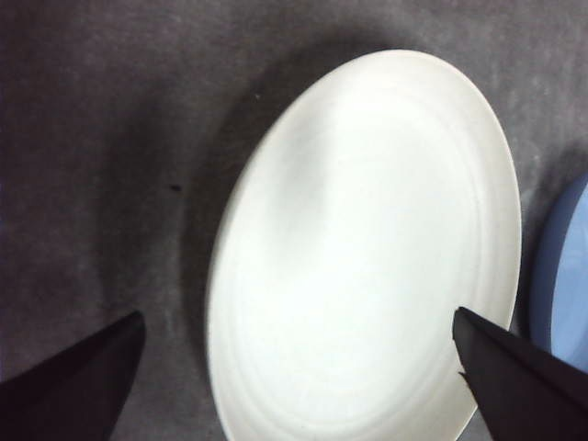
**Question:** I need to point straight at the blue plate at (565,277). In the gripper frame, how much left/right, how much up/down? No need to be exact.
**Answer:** right: 9 inches; down: 4 inches

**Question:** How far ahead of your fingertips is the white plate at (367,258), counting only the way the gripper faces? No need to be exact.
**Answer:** 3 inches

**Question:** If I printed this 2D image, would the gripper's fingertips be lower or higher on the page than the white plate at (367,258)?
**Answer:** lower

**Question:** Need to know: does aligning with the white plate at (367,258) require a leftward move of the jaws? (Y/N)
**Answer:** N

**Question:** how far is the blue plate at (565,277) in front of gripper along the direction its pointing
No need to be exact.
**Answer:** 8 inches

